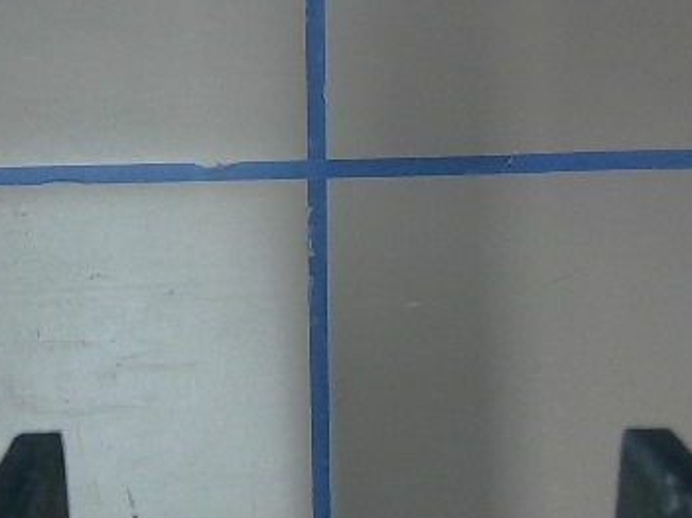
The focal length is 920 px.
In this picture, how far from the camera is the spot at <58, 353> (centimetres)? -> 48.5 centimetres
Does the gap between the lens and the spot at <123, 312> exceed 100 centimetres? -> no
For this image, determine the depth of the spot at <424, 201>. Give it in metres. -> 0.487 metres
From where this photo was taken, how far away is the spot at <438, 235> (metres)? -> 0.490 metres
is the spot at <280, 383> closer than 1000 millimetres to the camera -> yes
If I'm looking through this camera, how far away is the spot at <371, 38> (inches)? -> 18.6 inches
